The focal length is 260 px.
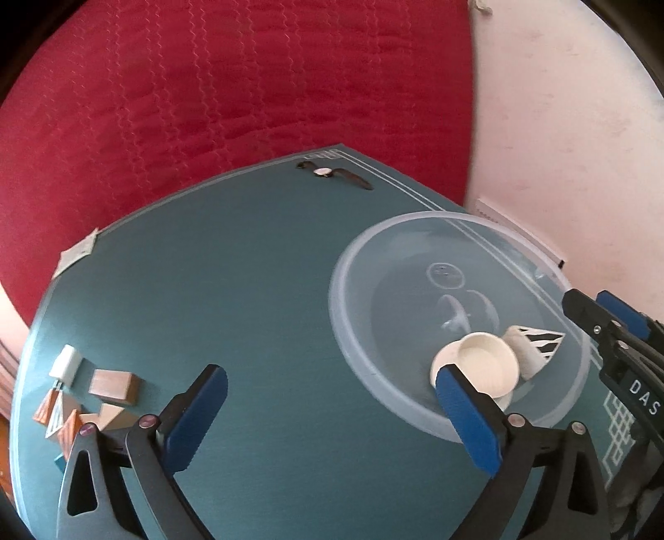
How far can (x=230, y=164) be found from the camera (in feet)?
1.602

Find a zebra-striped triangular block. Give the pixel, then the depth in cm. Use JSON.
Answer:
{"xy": [539, 340], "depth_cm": 13.7}

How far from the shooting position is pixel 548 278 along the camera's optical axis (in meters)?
0.189

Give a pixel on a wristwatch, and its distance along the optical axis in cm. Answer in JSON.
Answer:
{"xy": [327, 172], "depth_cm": 40.4}

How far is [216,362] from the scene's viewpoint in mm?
181

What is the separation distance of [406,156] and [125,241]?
2.343ft

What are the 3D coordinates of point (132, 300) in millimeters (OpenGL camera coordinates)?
(-240, -10, -236)

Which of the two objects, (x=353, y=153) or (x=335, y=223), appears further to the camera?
(x=353, y=153)

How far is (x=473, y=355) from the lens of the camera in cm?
14.8

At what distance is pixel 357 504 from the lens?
0.110 metres

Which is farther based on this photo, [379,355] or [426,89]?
[426,89]

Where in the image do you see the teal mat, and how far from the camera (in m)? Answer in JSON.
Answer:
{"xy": [248, 290], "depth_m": 0.233}

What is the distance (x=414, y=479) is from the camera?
0.116 m

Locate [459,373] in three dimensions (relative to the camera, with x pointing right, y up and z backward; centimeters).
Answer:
(5.3, -3.4, -9.6)

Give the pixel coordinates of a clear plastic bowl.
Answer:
(353, 290)

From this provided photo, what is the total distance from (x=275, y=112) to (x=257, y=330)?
1.637 ft

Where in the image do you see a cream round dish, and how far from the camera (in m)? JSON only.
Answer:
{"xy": [485, 361], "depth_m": 0.145}

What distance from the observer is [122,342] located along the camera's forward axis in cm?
19.6

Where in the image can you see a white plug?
(67, 366)

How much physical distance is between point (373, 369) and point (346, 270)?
0.083m

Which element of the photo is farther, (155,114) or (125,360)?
(155,114)

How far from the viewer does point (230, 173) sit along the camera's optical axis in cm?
47.7

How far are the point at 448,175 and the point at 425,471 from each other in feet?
2.799
